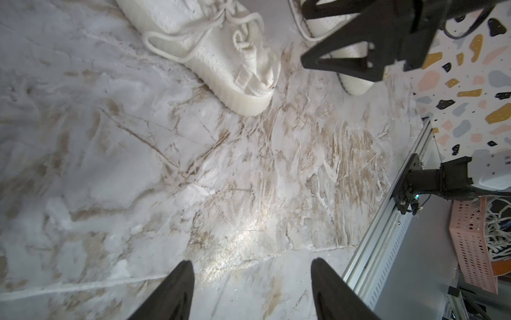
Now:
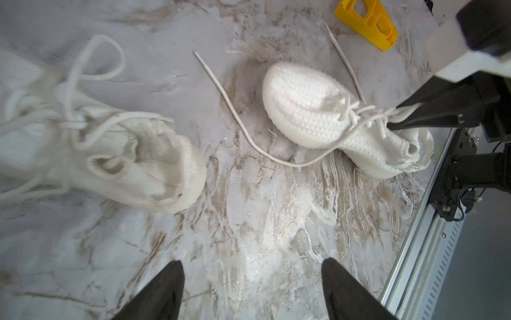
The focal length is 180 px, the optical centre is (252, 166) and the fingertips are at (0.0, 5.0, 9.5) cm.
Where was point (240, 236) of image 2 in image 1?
[277, 159]
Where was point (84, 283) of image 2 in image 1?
[168, 142]
